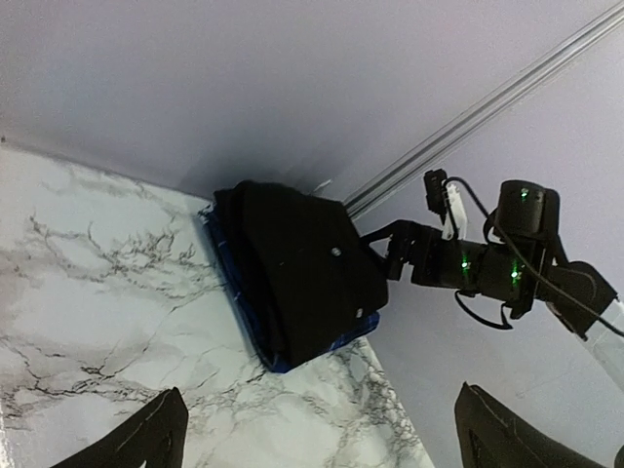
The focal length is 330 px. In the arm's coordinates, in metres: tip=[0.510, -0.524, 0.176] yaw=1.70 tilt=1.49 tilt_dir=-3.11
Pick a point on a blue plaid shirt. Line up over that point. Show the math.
Blue plaid shirt: at (271, 360)
Going straight down, the gripper lands: below the picture
Offset right in the picture ≈ 0.091 m
Offset up in the picture ≈ 0.145 m
Picture right, in the arm's axes = (cos(yaw), sin(yaw)) = (cos(1.70), sin(1.70)) = (-0.129, 0.992)
Picture up, in the arm's axes = (-sin(yaw), cos(yaw)) = (-0.992, -0.129)
Move = offset right × picture right + offset up × picture up = 0.091 × (-0.129, 0.992) + 0.145 × (-0.992, -0.129) = (-0.156, 0.072) m
Goal = tip + move = (0.510, -0.524) + (-0.156, 0.072) = (0.354, -0.452) m
Distance to move = √((-0.156)² + 0.072²) = 0.172 m
Lined up before the move (within 0.02 m)? 0.172 ≥ 0.02, so no
